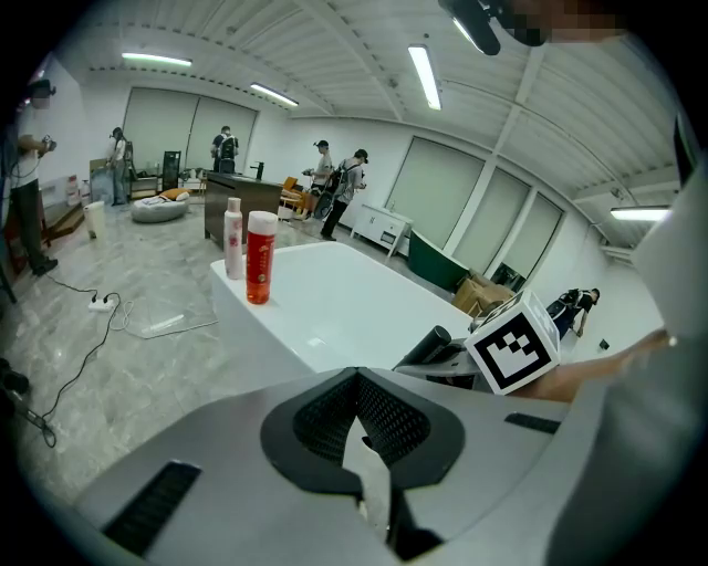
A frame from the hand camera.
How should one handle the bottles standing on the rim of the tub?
Each bottle should be grasped firmly around its body and lifted straight up, so that neither is knocked off the rim.

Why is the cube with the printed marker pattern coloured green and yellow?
The cube with the printed marker pattern is actually black and white.

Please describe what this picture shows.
A wide-angle view from a gripper shows two bottles standing on the rim of a white bathtub in a large room, where several people are standing among various pieces of furniture.

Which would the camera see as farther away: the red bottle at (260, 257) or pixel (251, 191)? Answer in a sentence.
I think pixel (251, 191).

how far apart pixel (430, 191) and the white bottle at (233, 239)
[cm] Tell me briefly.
About 364.6 centimetres, straight-line.

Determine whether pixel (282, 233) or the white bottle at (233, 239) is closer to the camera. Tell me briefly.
The white bottle at (233, 239).

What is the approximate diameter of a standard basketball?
About 24 centimetres.

